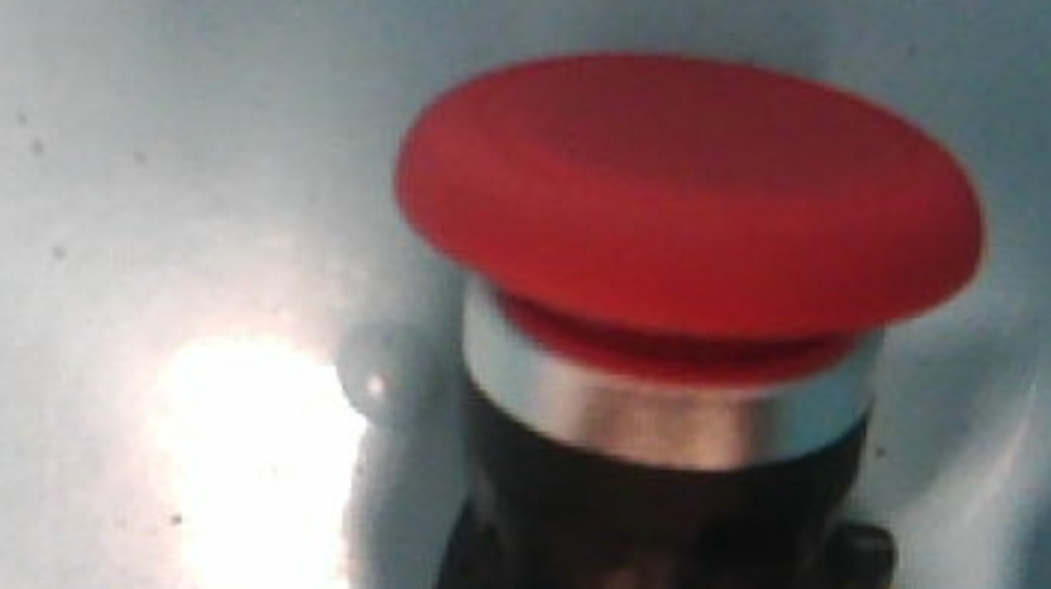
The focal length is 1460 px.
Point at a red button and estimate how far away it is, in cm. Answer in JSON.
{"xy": [677, 197], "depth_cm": 8.8}
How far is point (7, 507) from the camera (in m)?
0.139
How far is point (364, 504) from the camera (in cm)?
13.7
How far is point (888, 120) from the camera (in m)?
0.099
